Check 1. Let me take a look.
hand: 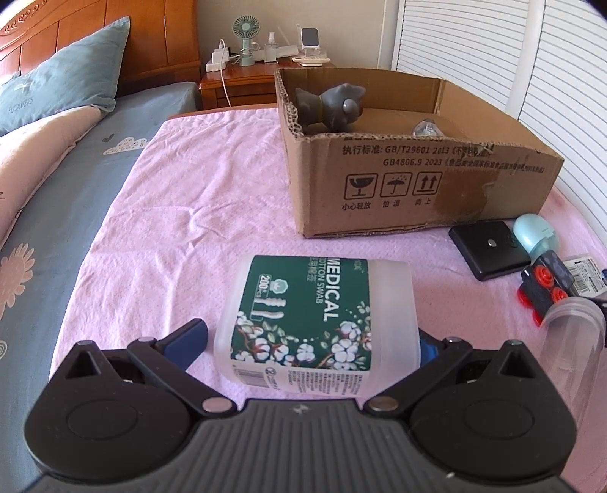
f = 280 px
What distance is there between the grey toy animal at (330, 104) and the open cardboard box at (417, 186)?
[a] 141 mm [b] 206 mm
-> [a]
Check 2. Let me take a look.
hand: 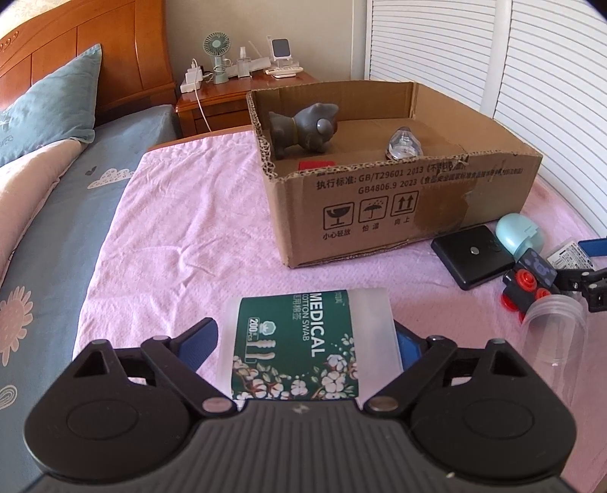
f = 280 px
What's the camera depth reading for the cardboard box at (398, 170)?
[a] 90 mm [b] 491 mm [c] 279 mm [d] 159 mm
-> [d]
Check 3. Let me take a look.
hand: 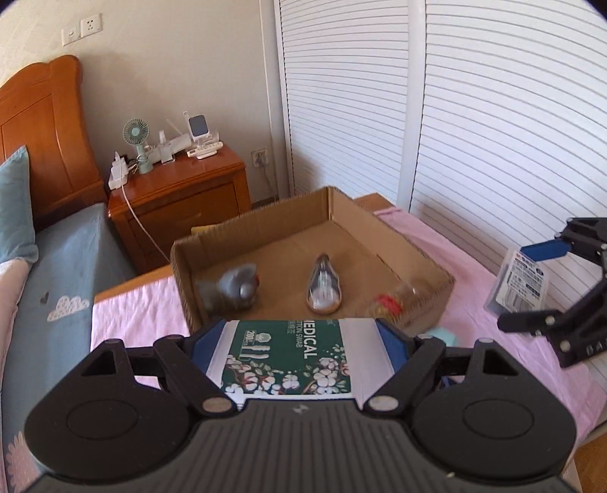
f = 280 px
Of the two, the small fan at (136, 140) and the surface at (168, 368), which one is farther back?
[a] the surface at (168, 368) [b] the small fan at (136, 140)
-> [b]
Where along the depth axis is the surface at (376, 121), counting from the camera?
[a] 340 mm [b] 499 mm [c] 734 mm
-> [c]
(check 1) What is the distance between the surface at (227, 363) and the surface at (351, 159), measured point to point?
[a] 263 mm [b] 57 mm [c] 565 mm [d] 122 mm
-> [d]
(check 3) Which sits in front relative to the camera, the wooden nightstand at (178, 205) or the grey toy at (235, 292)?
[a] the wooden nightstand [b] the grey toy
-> [b]
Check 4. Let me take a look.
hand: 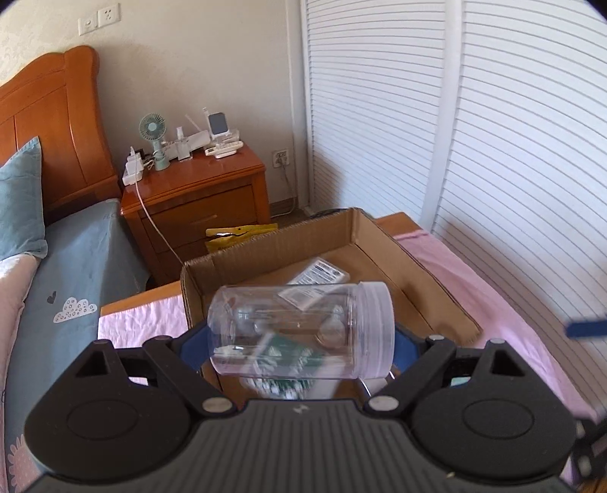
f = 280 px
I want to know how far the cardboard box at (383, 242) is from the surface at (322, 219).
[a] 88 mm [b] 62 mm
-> [a]
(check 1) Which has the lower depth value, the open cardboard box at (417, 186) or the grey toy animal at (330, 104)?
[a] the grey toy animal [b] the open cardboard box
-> [b]
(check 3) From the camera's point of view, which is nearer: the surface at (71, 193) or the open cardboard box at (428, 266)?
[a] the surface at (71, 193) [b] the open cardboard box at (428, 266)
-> [b]
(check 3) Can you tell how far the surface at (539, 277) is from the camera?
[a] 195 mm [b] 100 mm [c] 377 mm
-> [a]
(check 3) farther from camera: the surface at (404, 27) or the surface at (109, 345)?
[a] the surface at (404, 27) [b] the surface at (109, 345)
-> [a]
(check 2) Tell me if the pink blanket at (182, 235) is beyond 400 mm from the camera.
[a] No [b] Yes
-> [a]
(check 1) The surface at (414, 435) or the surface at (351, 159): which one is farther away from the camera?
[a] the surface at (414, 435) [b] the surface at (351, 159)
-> [b]
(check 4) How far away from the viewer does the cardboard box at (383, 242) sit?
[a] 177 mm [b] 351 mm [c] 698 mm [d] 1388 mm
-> [b]
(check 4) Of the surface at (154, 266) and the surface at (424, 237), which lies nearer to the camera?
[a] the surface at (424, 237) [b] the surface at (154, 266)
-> [a]
